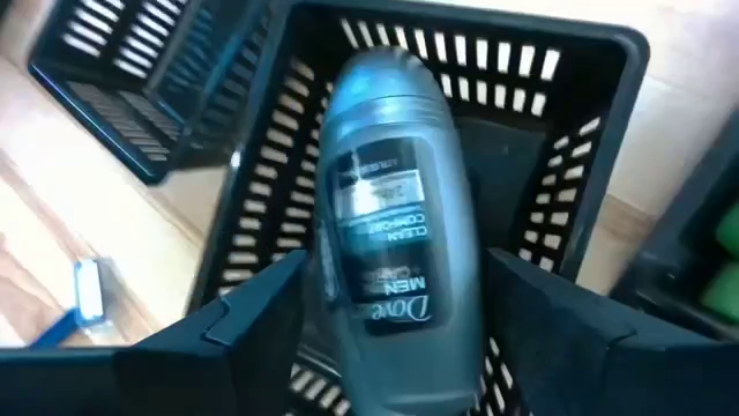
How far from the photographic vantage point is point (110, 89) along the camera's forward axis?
19.8 cm

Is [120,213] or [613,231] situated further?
[120,213]

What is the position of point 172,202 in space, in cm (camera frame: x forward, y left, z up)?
(21.8, 11.3, 0.3)

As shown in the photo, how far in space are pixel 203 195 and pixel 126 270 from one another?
0.237 feet

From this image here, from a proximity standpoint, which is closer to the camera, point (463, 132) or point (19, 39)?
point (463, 132)

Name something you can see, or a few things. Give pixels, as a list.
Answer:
- plastic slatted basket (577, 173)

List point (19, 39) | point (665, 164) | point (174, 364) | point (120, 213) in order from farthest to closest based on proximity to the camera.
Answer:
1. point (19, 39)
2. point (120, 213)
3. point (665, 164)
4. point (174, 364)

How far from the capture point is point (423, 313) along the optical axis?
0.265 feet

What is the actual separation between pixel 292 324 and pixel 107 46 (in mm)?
195

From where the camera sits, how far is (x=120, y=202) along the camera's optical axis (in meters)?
0.233

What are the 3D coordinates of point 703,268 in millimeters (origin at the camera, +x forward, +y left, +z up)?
(122, -110, -20)

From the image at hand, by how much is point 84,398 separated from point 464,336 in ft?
0.224

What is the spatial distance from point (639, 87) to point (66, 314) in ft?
1.010

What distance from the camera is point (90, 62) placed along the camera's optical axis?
0.636ft

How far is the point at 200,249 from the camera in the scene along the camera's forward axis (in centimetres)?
20.8

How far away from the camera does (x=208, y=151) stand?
0.531 ft

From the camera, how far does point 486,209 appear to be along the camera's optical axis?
0.155 meters

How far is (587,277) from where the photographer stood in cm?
14.3
